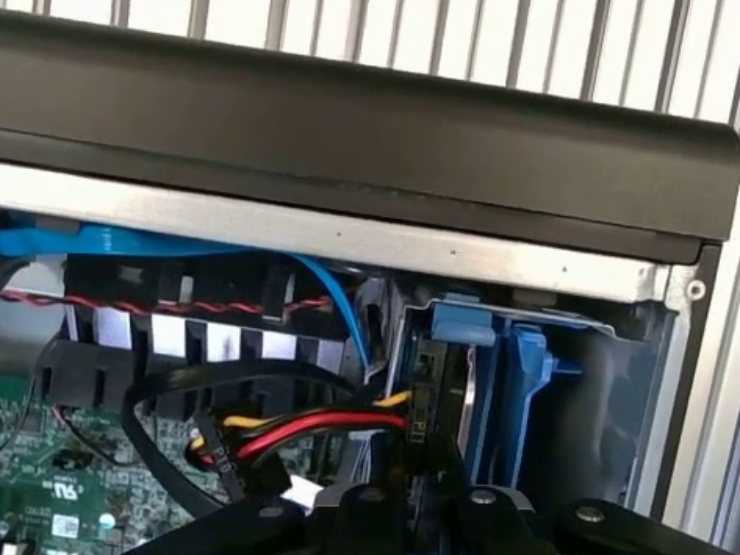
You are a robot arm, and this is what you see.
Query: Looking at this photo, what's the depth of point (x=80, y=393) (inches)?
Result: Point (x=80, y=393) sits about 9.1 inches away.
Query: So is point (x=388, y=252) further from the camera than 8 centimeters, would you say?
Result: yes
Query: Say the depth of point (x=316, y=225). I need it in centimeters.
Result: Its depth is about 14.9 centimeters.
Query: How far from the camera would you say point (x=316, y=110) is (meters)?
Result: It's 0.146 meters away.
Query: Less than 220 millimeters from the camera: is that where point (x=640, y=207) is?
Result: yes
